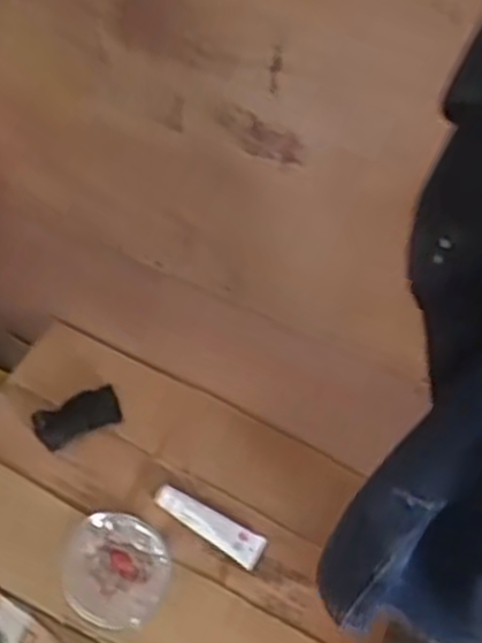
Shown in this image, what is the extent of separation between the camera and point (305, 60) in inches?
38.50

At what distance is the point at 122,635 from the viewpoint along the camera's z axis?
1.19 m

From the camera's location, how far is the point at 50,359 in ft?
4.91

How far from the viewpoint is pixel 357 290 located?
4.048 ft

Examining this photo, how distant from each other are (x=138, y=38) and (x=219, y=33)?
0.11m

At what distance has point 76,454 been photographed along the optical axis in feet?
4.32

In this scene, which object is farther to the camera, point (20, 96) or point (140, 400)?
point (140, 400)

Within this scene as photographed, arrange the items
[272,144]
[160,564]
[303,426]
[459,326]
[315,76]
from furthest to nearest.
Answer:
[303,426], [160,564], [272,144], [315,76], [459,326]

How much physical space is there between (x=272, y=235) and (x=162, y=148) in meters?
0.19

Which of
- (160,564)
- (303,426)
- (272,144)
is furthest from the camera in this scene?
(303,426)

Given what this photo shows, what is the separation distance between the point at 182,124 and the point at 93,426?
0.50 m

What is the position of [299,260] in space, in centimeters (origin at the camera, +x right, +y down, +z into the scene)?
(8.0, -8.6, 122.7)

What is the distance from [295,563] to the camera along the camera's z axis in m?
1.31

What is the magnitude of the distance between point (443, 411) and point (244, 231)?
601 millimetres

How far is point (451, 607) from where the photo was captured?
85.1 centimetres

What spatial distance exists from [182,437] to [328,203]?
1.864ft

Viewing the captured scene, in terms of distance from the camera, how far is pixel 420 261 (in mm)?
603

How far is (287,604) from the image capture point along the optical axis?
4.159 feet

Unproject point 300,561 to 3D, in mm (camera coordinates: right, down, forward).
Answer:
(84, 349, 1314)

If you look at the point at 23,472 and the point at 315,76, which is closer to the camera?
the point at 315,76

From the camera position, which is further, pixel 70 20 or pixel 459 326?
pixel 70 20

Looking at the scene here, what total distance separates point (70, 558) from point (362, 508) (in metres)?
0.57

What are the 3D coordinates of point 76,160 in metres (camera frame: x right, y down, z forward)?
(-0.234, -0.230, 1.214)
